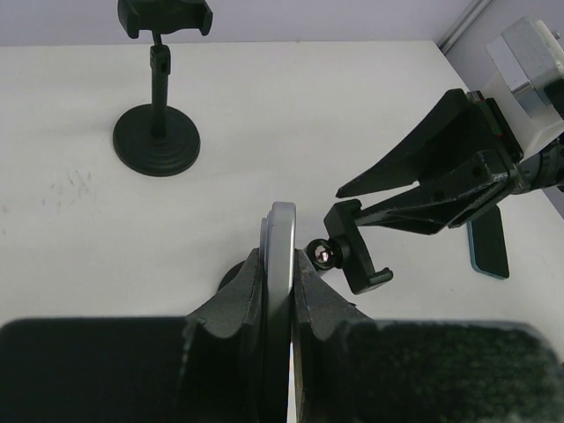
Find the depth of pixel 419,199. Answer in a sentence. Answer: The depth is 25.6cm.
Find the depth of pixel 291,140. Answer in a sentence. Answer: The depth is 55.4cm.
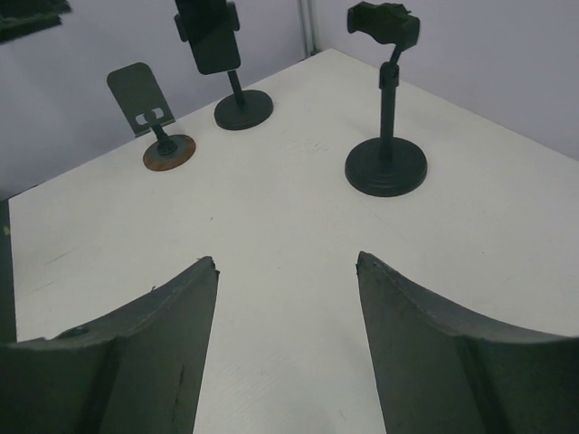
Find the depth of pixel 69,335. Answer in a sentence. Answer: The depth is 7.3cm.
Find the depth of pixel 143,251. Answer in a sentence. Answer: The depth is 47.4cm.
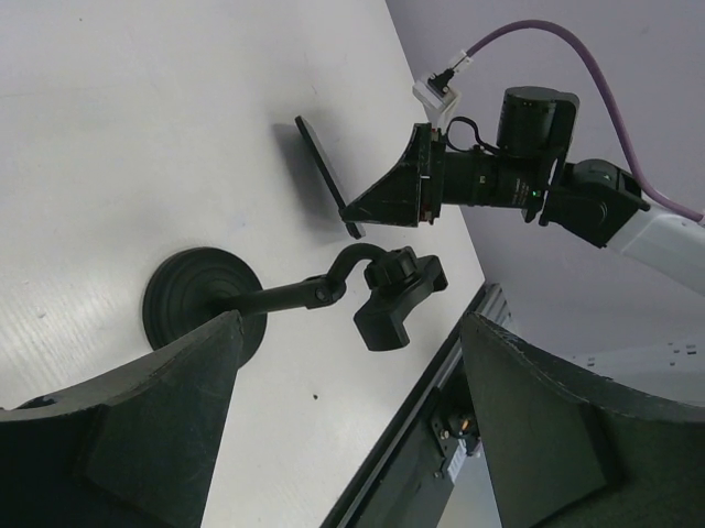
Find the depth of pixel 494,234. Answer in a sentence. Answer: The depth is 86.1cm.
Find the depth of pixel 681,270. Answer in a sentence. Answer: The depth is 40.0cm.
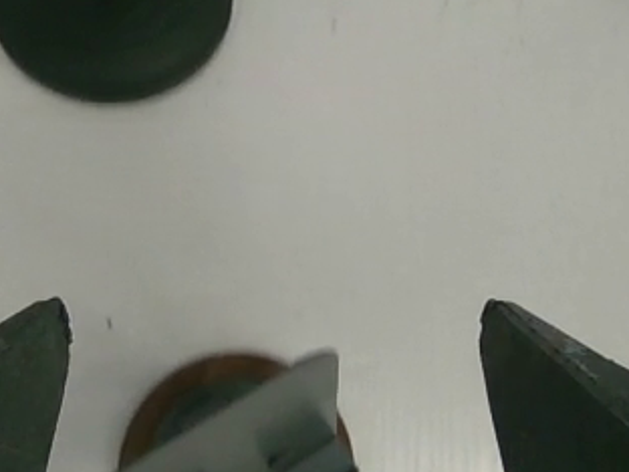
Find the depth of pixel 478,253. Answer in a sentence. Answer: The depth is 35.6cm.
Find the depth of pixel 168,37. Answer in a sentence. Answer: The depth is 35.1cm.
